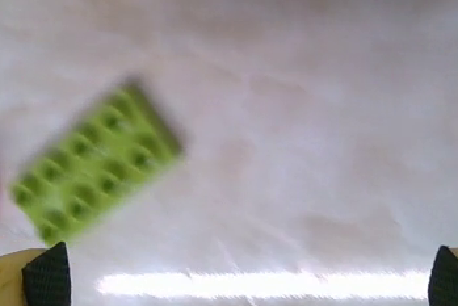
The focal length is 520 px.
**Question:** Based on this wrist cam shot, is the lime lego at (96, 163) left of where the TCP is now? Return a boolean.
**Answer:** true

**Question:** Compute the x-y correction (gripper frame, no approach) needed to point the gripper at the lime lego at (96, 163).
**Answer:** left 0.052 m; down 0.034 m

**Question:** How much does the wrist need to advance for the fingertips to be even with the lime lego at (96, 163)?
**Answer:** 0.083 m

